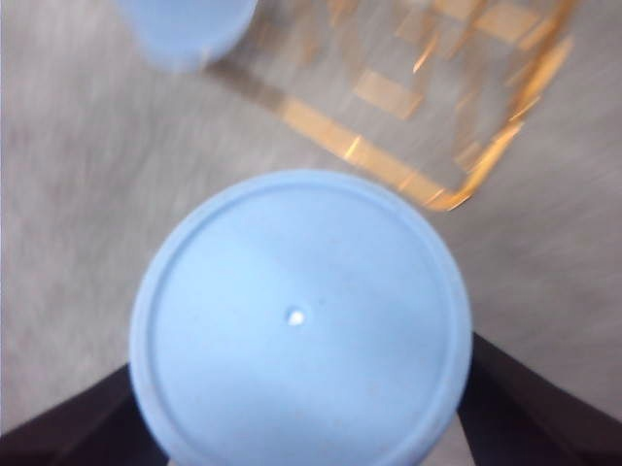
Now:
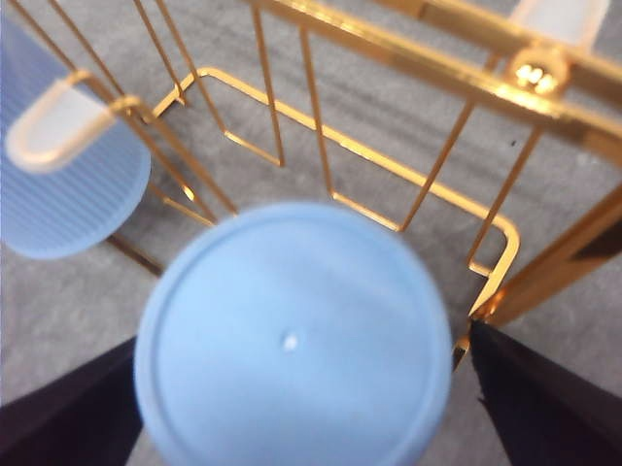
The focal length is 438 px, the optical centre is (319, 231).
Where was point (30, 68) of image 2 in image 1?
out of view
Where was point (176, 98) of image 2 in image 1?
out of view
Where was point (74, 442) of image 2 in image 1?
on the gripper
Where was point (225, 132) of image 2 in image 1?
out of view
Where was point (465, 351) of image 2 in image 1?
on the gripper
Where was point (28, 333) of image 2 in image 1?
[159, 147]
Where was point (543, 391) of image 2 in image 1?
on the gripper
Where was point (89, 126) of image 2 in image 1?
out of view
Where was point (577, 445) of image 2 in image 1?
on the gripper
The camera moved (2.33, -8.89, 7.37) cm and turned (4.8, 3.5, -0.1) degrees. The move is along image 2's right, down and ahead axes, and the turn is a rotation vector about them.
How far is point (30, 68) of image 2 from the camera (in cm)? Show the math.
Same point in image 1: out of view, so can't triangulate
Estimated depth ≈ 15.5 cm
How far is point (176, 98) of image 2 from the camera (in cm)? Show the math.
Same point in image 1: out of view, so can't triangulate
Estimated depth ≈ 28.8 cm
